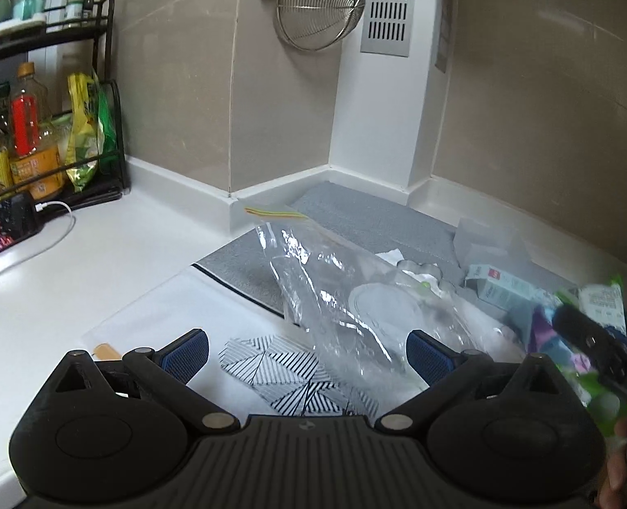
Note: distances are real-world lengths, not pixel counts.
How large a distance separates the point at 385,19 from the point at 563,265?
54.0 cm

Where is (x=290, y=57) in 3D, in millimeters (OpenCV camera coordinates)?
(-30, -262, 346)

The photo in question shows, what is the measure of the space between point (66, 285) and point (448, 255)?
1.594 ft

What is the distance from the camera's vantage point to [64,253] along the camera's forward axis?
326mm

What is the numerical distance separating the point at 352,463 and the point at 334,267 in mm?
154

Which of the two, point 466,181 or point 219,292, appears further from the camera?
point 466,181

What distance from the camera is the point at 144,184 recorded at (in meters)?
0.480

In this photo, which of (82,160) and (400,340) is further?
(82,160)

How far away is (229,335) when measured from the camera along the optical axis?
237 mm

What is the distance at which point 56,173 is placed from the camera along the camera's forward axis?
14.72 inches

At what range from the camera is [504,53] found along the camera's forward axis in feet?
1.257

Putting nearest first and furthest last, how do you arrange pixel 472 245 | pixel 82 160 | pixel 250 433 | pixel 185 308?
pixel 250 433
pixel 185 308
pixel 472 245
pixel 82 160

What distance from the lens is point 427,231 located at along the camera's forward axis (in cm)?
42.1

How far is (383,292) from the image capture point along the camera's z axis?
20.4 cm

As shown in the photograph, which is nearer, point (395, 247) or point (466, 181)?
point (395, 247)

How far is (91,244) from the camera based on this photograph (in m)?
0.349

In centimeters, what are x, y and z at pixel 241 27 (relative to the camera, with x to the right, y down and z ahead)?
(-8.0, -25.7, 26.8)

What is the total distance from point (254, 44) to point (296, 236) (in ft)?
0.857

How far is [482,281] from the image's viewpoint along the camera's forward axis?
32.5 cm

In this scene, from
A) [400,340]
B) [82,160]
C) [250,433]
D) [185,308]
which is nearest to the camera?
[250,433]

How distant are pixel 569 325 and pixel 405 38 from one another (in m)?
0.436

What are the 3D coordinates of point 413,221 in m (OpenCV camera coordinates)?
(0.149, -0.050, 0.438)

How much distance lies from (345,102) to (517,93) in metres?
0.321
